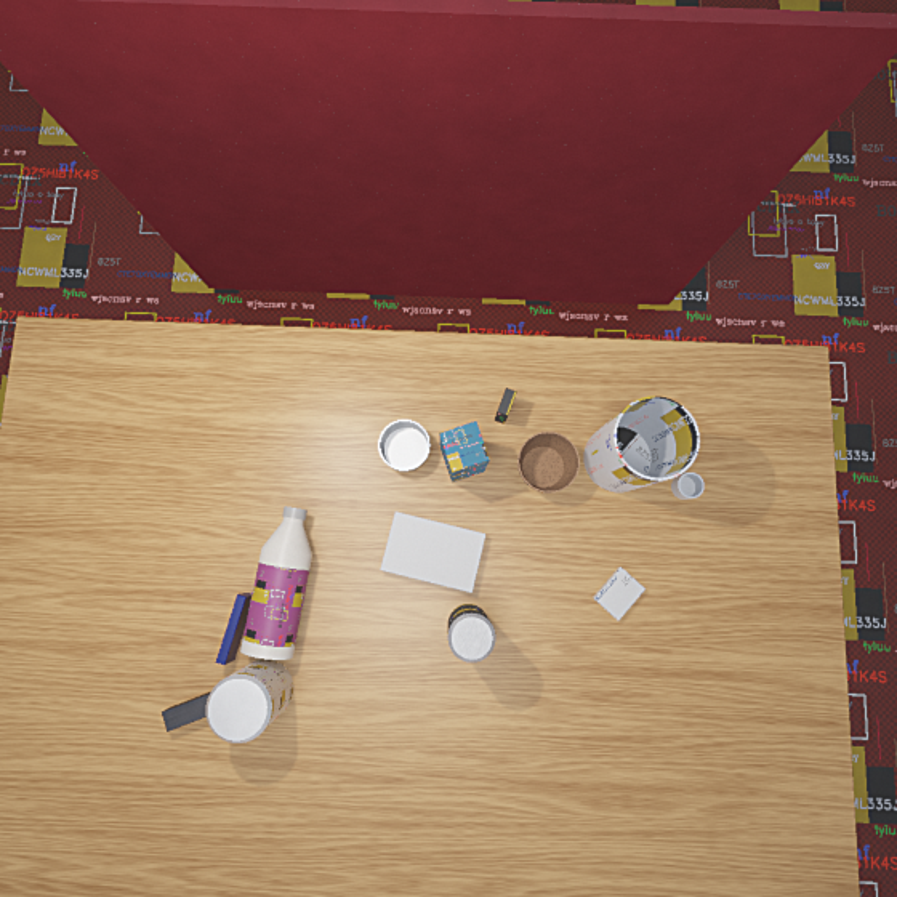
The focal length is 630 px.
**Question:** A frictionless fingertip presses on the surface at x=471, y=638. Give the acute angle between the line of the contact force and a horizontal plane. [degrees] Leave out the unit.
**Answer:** 90

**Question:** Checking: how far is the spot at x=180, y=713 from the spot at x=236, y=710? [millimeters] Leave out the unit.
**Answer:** 130

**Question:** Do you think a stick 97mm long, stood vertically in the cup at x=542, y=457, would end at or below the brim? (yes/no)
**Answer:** No.

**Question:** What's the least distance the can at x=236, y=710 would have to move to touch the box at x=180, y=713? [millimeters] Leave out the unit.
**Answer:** 21

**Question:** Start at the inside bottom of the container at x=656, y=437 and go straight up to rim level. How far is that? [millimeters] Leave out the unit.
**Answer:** 160

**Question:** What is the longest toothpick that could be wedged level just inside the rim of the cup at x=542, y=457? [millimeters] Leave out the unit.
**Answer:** 75

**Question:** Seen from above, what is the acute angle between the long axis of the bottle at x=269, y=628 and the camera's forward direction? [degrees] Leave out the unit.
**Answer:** 9

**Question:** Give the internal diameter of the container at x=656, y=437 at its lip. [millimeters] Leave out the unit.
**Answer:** 90

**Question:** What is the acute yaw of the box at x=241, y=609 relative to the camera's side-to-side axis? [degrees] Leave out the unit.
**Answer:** 75

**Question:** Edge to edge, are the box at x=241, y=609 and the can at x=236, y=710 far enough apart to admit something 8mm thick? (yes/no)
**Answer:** Yes.

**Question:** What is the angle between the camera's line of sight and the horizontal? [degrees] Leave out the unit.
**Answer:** 81

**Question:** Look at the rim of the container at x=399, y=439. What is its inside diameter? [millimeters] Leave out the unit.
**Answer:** 63

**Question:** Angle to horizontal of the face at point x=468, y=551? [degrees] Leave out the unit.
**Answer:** 0

